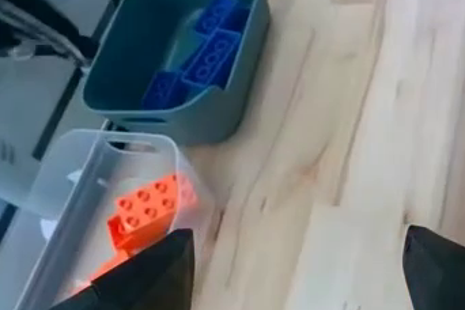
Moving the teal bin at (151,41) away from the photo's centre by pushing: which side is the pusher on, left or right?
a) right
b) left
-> a)
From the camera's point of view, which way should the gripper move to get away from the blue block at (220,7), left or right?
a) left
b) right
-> b)
